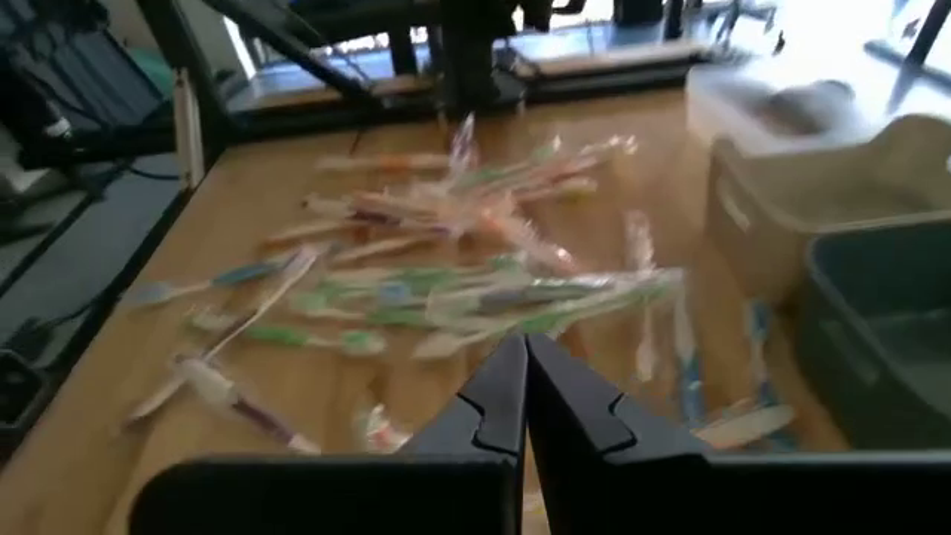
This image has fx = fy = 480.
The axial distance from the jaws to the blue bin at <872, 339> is 4.8 inches.
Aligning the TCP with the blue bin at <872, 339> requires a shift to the right.
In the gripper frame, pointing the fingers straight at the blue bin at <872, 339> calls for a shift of 7.4 inches to the right and 2.6 inches down.
